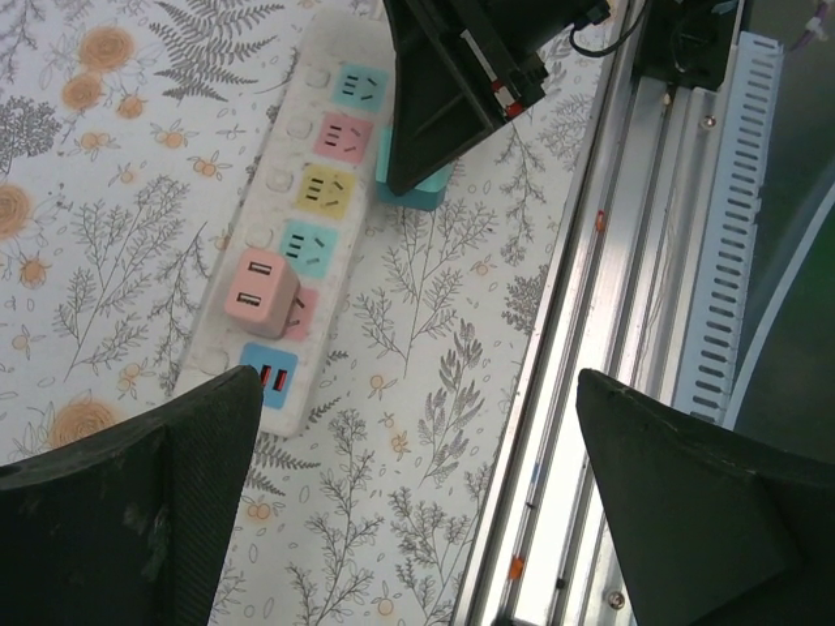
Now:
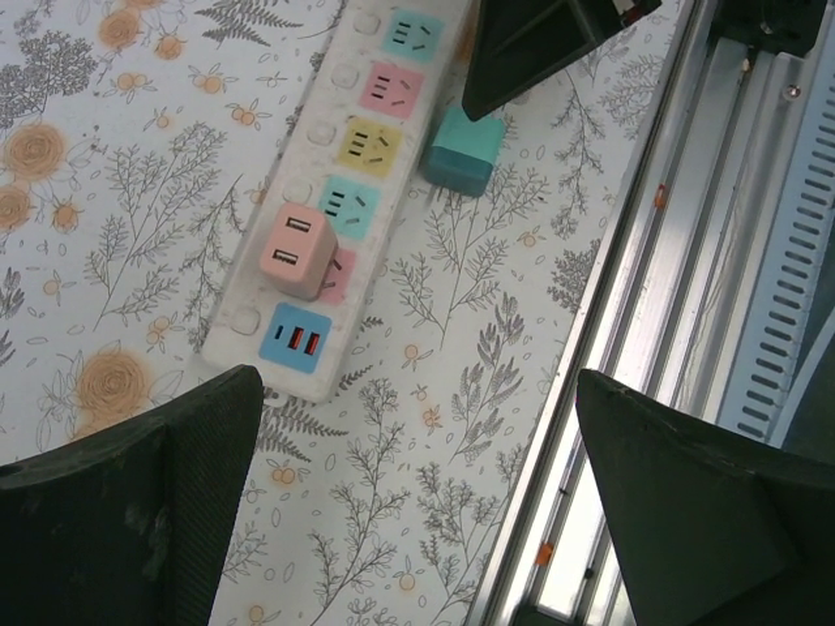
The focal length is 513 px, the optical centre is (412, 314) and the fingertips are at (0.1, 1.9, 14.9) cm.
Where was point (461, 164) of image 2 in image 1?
[413, 200]
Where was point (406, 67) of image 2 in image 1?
[356, 116]
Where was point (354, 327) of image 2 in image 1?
[320, 362]
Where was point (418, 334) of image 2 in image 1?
[382, 364]
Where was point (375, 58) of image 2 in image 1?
[326, 109]
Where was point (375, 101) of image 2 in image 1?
[328, 148]
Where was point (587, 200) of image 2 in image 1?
[533, 228]
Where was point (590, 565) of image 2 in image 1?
[561, 575]
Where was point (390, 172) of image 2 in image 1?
[346, 214]
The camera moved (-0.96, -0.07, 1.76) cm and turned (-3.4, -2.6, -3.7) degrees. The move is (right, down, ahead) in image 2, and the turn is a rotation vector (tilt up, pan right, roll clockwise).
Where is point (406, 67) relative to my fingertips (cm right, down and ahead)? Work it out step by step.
Match in image 1: (356, 116)
Lens distortion: small
Without the rotation = (356, 116) rotated by (3.4, 2.6, 3.7) degrees = (392, 78)
Shift in x = 392 - 406 = -14 px
Pixels from centre = 392 - 412 = -20 px
Depth = (focal length * move right - pixels from centre * move ahead) / shift = (513 * (-0.96) - (-20) * 1.76) / (-14) = (-492.48 - (-35.2)) / (-14) = -457.28 / (-14) = 32.7 cm
Right of the camera = (x - centre x) * depth / focal length = (406 - 412) * 32.7 / 513 = -0.4 cm
Down from the camera = (y - centre y) * depth / focal length = (67 - 314) * 32.7 / 513 = -15.7 cm
Offset = (right, down, depth) - fingertips = (-0.4, -15.7, 32.7) - (0.1, 1.9, 14.9) = (-0.5, -17.6, 17.8) cm
Would the fingertips close on that exact spot? no
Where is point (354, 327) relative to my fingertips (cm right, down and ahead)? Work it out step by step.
Match in image 1: (320, 362)
Lens distortion: small
Without the rotation = (320, 362) rotated by (3.4, 2.6, 3.7) degrees = (342, 326)
Shift in x = 342 - 354 = -12 px
Pixels from centre = 342 - 412 = -70 px
Depth = (focal length * move right - pixels from centre * move ahead) / shift = (513 * (-0.96) - (-70) * 1.76) / (-12) = (-492.48 - (-123.2)) / (-12) = -369.28 / (-12) = 30.8 cm
Right of the camera = (x - centre x) * depth / focal length = (354 - 412) * 30.8 / 513 = -3.5 cm
Down from the camera = (y - centre y) * depth / focal length = (327 - 314) * 30.8 / 513 = 0.8 cm
Offset = (right, down, depth) - fingertips = (-3.5, 0.8, 30.8) - (0.1, 1.9, 14.9) = (-3.6, -1.1, 15.9) cm
Would the fingertips close on that exact spot? no
